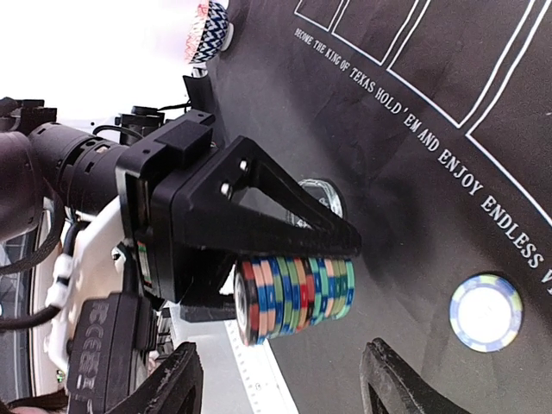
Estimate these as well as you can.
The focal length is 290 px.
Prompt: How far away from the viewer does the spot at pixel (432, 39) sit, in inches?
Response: Looks like 5.4 inches.

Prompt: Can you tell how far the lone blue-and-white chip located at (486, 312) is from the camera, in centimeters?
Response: That's 11.1 centimeters.

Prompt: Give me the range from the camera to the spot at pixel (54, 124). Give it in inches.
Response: Close to 5.8 inches.

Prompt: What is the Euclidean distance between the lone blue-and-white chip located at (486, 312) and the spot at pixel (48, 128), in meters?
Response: Roughly 0.264 meters.

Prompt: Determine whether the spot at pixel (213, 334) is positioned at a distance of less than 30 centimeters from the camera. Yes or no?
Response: No.

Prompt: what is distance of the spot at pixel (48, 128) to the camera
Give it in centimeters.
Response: The camera is 14.0 centimeters from the spot at pixel (48, 128).

